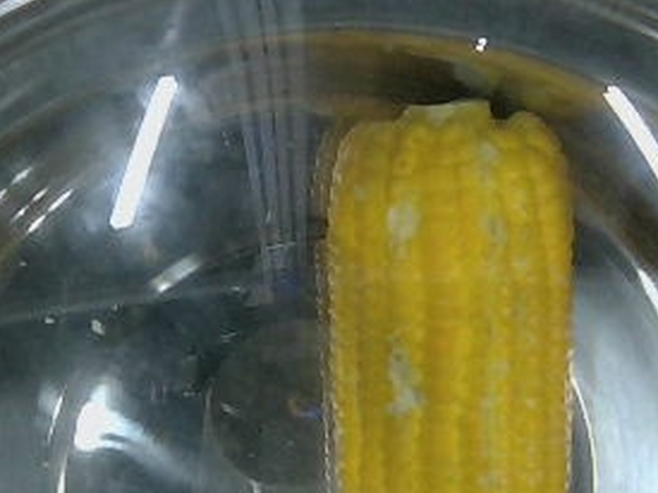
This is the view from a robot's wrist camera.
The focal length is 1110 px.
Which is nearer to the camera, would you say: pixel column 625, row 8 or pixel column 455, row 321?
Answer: Pixel column 625, row 8.
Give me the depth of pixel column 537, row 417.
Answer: 0.224 meters.
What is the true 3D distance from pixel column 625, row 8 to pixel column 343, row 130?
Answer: 0.071 meters.
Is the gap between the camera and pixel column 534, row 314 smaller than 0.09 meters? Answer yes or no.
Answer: No.
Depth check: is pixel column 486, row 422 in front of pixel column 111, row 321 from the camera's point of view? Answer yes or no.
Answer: Yes.
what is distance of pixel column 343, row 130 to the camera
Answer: 0.237 meters.
